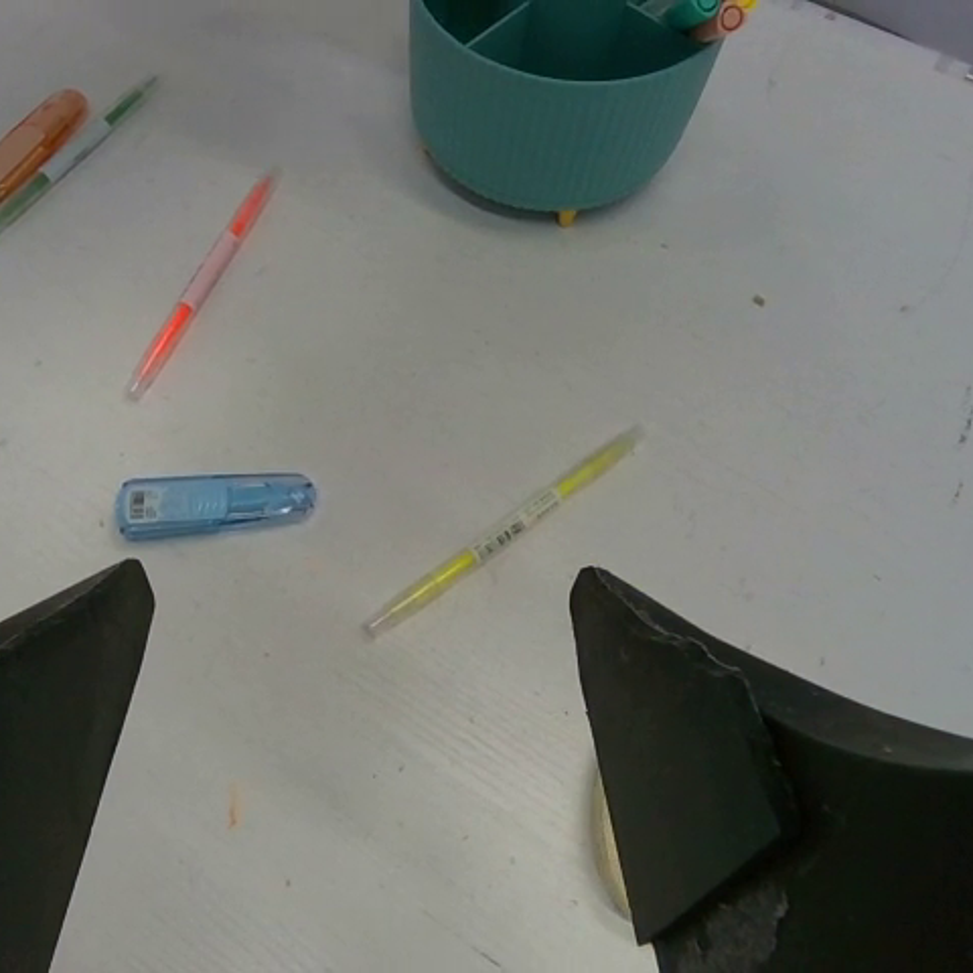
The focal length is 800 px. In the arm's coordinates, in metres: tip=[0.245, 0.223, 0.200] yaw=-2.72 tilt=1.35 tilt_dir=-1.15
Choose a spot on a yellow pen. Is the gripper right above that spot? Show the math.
Yellow pen: pixel (601, 461)
Going straight down, the gripper lands at: (383, 747)
Offset right in the image ≈ 0.098 m
Offset up in the image ≈ 0.126 m
Image right, in the arm's axes = (cos(yaw), sin(yaw)) = (cos(-2.72), sin(-2.72)) = (-0.912, -0.409)
Image up, in the arm's axes = (-sin(yaw), cos(yaw)) = (0.409, -0.912)
Move = offset right * image right + offset up * image up = 0.098 * (-0.912, -0.409) + 0.126 * (0.409, -0.912) = (-0.038, -0.155) m
New position = tip + move = (0.245, 0.223) + (-0.038, -0.155) = (0.207, 0.068) m
Distance to move = sqrt((-0.038)^2 + (-0.155)^2) = 0.160 m
Lined up (within 0.02 m)? 0.160 >= 0.02, so no
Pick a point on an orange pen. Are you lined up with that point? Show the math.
Orange pen: pixel (221, 254)
Going straight down, the gripper lands at: (383, 747)
Offset right in the image ≈ -0.084 m
Offset up in the image ≈ 0.240 m
Image right, in the arm's axes = (cos(yaw), sin(yaw)) = (cos(-2.72), sin(-2.72)) = (-0.912, -0.409)
Image up, in the arm's axes = (-sin(yaw), cos(yaw)) = (0.409, -0.912)
Move = offset right * image right + offset up * image up = -0.084 * (-0.912, -0.409) + 0.240 * (0.409, -0.912) = (0.175, -0.185) m
New position = tip + move = (0.245, 0.223) + (0.175, -0.185) = (0.420, 0.038) m
Distance to move = sqrt(0.175^2 + (-0.185)^2) = 0.255 m
Lined up (within 0.02 m)? 0.255 >= 0.02, so no
